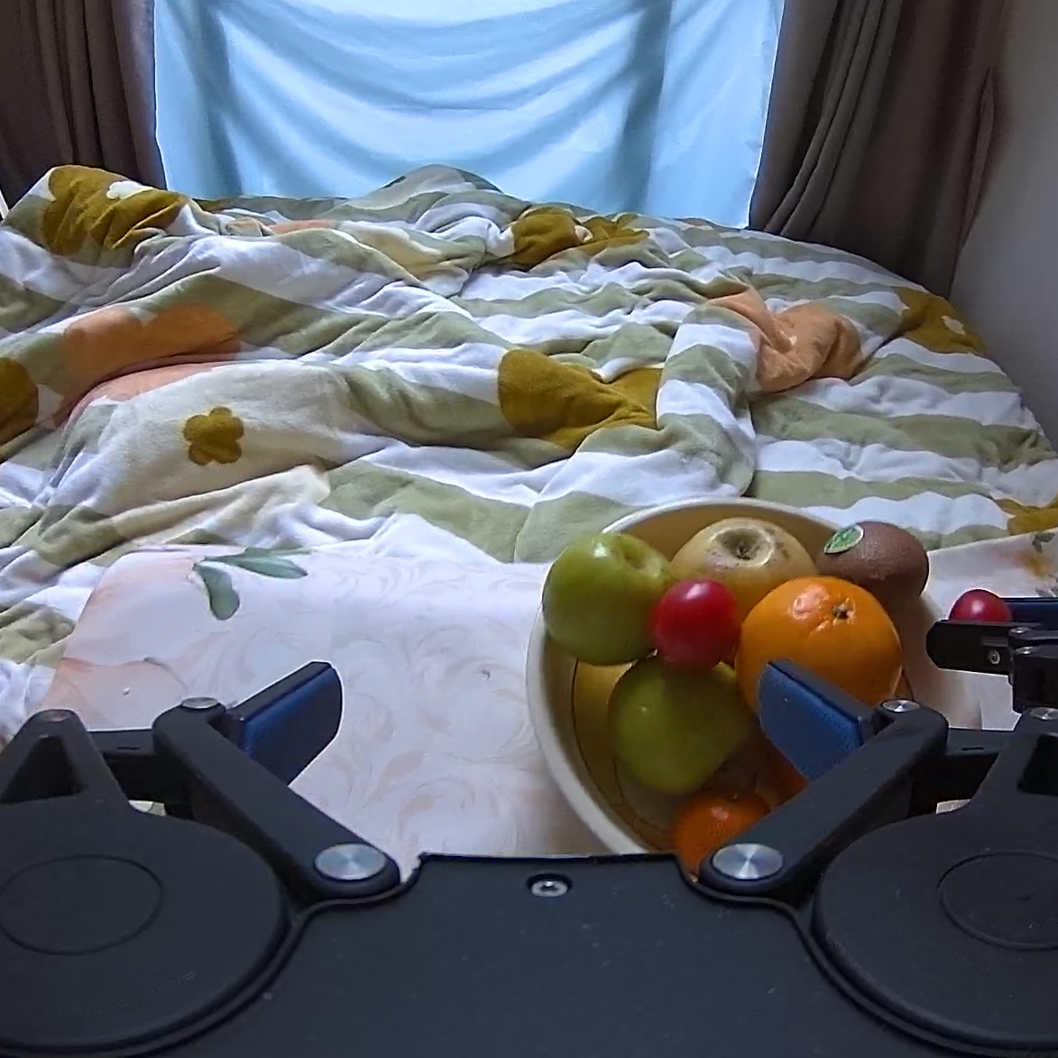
> If you stood in front of the camera facing into its lens, which hand would be on the side of the red tomato at [695, 616]: right or left?
left
> To put the red tomato at [695, 616] at the image centre by sliding the object itself, should it move right or left?
left
